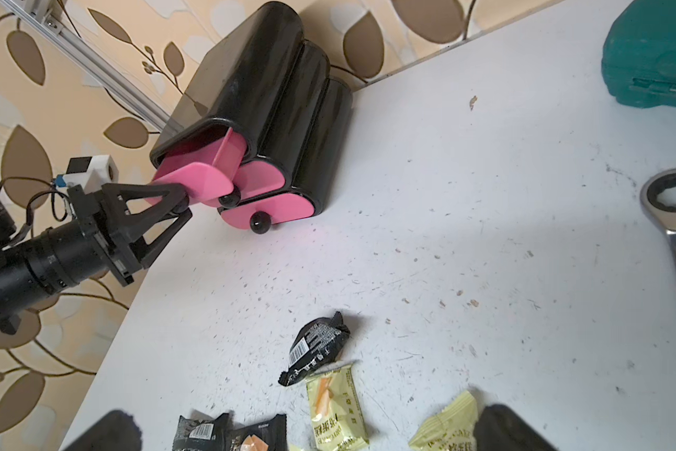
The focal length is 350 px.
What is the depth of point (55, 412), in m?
0.698
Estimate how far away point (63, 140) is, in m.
0.731
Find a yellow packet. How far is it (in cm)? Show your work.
Position in the image: (338, 422)
Edges: (311, 419), (360, 408)
Apparent size = sqrt((360 - 311)**2 + (419 - 408)**2) = 50 px
Actual size ~ 4.3 cm
Depth = focal length * actual size / apparent size = 350 * 4.3 / 50 = 30.1 cm
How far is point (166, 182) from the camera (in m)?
0.415
